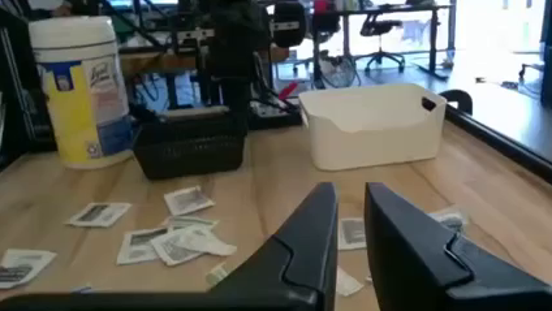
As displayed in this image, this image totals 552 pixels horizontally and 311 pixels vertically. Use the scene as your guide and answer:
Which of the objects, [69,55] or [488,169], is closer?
[488,169]

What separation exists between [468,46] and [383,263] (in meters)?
4.450

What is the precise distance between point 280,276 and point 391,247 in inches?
1.16

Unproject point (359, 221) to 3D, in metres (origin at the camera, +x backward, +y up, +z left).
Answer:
(-0.444, -0.070, -0.089)

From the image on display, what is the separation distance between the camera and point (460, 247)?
69 mm

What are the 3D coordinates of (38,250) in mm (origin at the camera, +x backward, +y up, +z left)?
(-453, -94, 236)

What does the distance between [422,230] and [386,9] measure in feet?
12.301

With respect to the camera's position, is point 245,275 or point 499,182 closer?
point 245,275

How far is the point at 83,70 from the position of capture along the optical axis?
59.2 centimetres

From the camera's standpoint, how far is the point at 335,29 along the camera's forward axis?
341.7 centimetres

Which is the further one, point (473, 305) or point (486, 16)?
point (486, 16)

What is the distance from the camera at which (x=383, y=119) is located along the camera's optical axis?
0.681m

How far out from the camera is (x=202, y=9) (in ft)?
1.886

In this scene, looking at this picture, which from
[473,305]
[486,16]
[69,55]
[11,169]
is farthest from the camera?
[486,16]

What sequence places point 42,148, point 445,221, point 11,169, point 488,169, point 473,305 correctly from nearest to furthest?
1. point 473,305
2. point 445,221
3. point 488,169
4. point 11,169
5. point 42,148

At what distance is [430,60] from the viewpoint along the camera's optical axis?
3702mm

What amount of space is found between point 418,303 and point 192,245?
390mm

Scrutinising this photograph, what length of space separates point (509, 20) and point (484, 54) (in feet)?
1.289

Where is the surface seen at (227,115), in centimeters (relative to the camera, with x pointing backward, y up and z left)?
(-64.6, 6.1, 7.1)

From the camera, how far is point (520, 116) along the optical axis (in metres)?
2.951

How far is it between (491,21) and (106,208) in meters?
4.300

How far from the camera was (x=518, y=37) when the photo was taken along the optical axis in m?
3.938

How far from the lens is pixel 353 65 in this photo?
3.556 m
